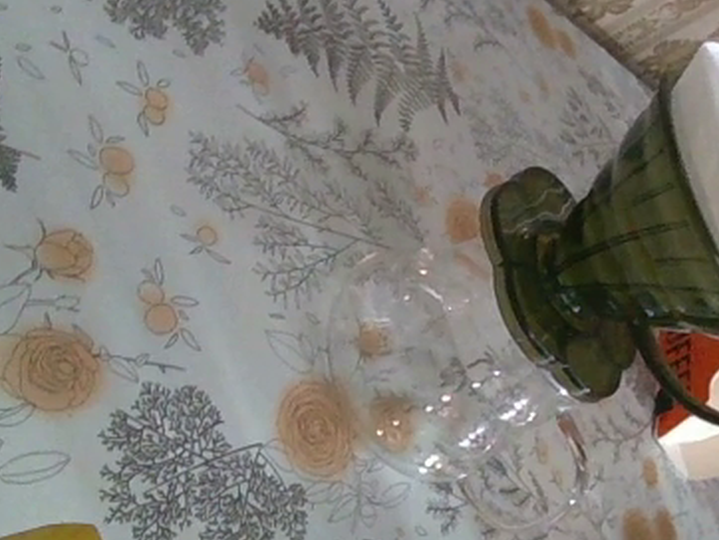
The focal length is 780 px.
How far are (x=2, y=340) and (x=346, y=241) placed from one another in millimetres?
162

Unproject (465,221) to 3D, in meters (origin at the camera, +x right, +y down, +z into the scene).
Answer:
(0.062, -0.028, 0.449)

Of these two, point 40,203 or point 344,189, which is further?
point 344,189

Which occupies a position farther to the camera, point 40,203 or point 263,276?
point 263,276

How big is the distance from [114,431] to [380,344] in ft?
0.432

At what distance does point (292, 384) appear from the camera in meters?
0.319

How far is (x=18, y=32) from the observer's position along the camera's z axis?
28.9cm

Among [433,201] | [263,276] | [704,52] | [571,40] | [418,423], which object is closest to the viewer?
[704,52]

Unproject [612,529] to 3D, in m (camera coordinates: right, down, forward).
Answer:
(0.151, 0.156, 0.447)

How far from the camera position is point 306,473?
0.309 m

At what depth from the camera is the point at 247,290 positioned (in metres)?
0.320

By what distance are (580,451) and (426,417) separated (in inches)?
5.57

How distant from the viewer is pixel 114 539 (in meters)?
0.250

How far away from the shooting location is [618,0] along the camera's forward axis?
0.717 m

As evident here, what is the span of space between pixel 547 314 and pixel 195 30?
198 mm

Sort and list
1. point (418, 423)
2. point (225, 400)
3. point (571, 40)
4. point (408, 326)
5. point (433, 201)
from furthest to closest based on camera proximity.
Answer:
point (571, 40), point (433, 201), point (408, 326), point (418, 423), point (225, 400)

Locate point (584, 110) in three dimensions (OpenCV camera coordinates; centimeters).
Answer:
(19.0, -13.5, 63.5)

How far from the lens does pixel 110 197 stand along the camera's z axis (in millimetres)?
291

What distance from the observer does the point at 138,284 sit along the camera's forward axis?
0.287m

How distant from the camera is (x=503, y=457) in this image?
399mm

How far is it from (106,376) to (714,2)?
0.699 m

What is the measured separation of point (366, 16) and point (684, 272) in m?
0.281

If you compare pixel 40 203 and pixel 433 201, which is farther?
pixel 433 201
